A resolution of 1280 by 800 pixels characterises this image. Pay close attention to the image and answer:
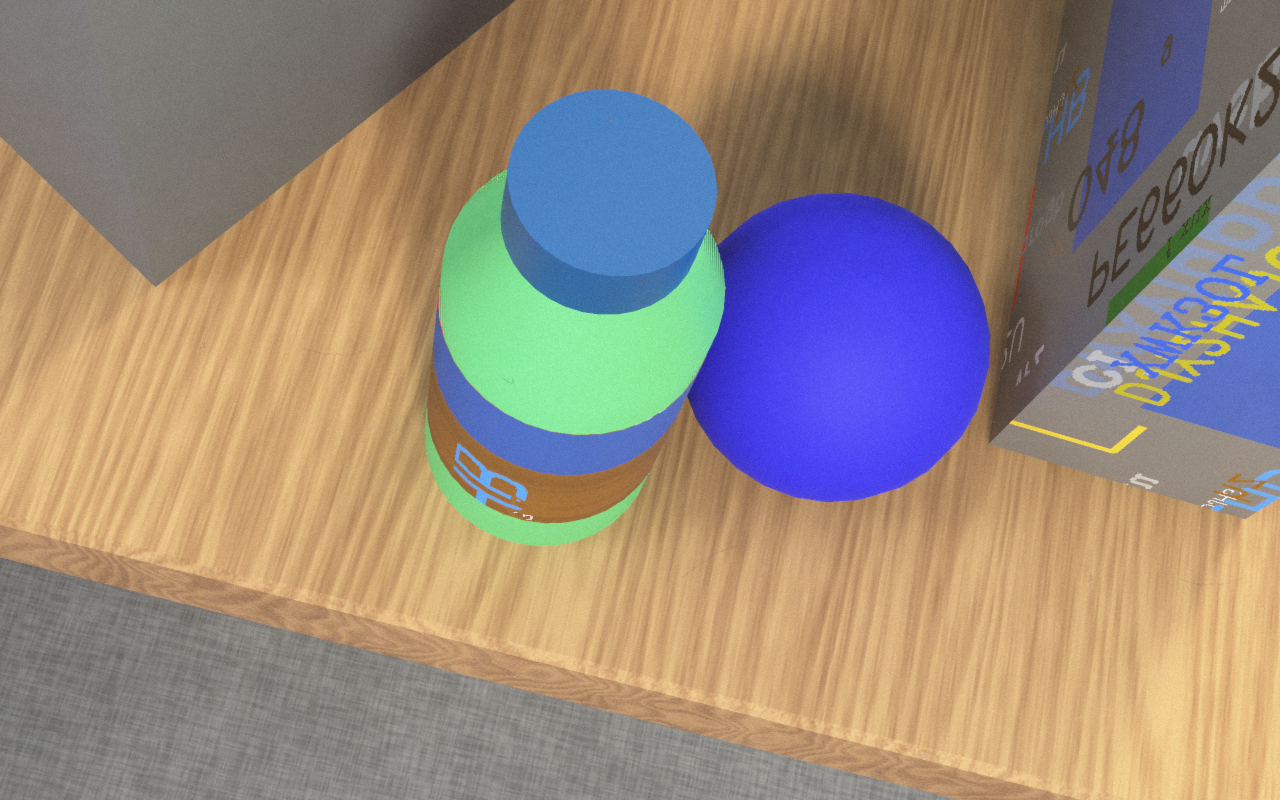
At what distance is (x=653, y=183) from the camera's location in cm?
24.3

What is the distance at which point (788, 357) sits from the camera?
29.6cm

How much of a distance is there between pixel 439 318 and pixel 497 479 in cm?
3.7

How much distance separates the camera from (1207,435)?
1.065 ft

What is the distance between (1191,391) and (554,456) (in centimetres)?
11.8

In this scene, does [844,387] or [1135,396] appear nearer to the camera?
[844,387]

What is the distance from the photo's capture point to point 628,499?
0.325 m

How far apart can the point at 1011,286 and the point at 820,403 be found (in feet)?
0.295

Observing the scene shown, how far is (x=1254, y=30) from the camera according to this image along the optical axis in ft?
0.871

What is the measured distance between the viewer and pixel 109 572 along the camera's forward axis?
33.3 cm

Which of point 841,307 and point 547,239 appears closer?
point 547,239

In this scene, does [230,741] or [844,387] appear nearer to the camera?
[844,387]

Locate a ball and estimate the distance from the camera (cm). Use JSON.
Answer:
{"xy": [841, 348], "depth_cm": 29.3}

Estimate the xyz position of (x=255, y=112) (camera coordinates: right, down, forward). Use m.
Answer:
(-0.071, -0.053, 0.316)

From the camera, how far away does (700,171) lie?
0.245 metres

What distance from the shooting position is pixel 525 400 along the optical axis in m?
0.264

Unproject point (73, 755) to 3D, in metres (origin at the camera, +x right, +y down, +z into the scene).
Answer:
(-0.306, 0.192, 0.921)
